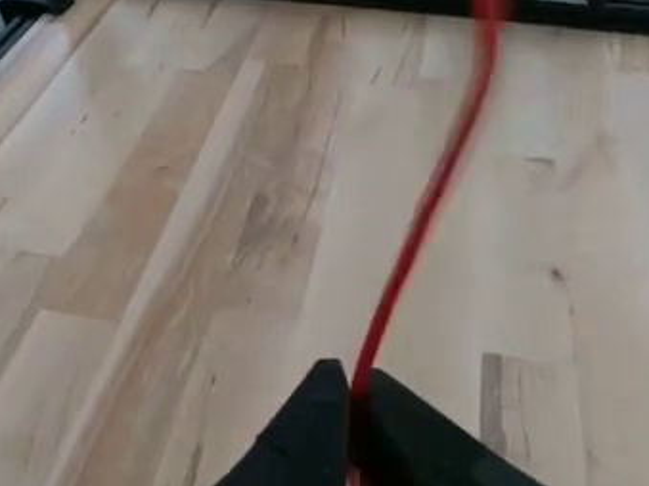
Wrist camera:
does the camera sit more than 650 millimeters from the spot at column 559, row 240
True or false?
false
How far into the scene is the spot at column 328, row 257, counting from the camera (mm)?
Roughly 339 millimeters.
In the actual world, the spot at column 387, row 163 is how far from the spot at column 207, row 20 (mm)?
Best guess: 222 millimeters.
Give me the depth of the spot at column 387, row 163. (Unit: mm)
393 millimeters from the camera.
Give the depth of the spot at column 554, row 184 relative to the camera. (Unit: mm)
The camera is 384 millimeters from the spot at column 554, row 184.
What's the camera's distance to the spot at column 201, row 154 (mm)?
Somewhere near 394 millimeters.
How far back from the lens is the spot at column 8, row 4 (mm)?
Its depth is about 517 millimeters.
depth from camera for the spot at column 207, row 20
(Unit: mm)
It's about 511 millimeters away.
